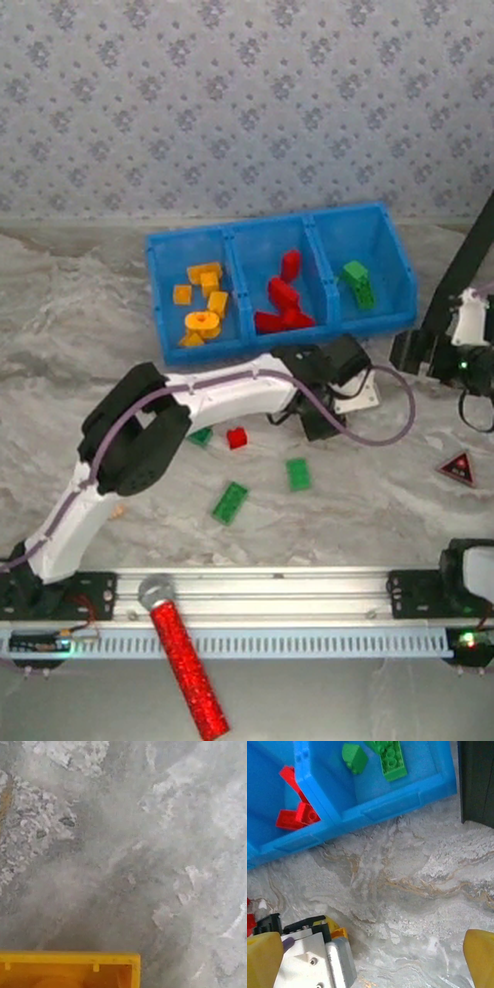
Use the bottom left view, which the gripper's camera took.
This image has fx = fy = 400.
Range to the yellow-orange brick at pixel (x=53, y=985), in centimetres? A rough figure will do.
8 cm
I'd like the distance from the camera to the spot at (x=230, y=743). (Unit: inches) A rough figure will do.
4 in
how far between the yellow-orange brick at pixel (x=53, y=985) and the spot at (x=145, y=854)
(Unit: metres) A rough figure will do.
0.04 m
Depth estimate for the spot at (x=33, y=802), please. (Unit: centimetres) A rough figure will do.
9 cm
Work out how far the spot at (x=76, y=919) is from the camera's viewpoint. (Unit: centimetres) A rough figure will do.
9 cm
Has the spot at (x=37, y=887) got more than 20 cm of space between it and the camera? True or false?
false
